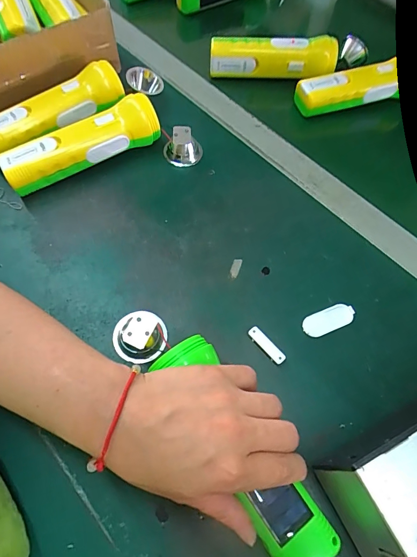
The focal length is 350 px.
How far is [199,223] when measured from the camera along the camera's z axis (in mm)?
371

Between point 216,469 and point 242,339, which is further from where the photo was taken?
point 242,339

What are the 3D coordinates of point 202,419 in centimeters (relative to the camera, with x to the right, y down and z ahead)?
(-0.3, 8.4, 21.0)

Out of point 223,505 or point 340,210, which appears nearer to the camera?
point 223,505

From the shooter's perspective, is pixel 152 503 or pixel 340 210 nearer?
pixel 152 503

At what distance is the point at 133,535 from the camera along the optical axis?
245 mm

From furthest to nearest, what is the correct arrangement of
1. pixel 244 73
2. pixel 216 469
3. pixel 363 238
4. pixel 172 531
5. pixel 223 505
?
pixel 244 73 > pixel 363 238 > pixel 172 531 > pixel 223 505 > pixel 216 469

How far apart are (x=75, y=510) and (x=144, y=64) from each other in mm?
517

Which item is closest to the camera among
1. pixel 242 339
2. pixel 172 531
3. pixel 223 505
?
pixel 223 505

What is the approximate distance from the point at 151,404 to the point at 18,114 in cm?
35.0

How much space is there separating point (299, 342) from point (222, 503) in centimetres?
14.5

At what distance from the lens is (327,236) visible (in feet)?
1.223

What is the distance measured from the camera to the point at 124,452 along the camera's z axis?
0.666ft

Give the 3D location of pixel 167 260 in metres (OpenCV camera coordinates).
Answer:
(-0.040, -0.018, 0.347)

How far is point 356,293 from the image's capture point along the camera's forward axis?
0.341 meters

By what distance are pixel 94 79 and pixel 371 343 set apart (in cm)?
40.6

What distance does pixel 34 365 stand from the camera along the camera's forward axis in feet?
0.693

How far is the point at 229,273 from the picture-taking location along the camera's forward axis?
344mm

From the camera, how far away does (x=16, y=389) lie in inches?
8.41

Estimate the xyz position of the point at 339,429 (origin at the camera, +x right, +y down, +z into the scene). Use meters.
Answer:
(0.105, 0.121, 0.285)

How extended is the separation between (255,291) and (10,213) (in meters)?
0.265

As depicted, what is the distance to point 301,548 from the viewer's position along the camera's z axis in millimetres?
220

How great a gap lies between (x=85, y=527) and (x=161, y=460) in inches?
4.04
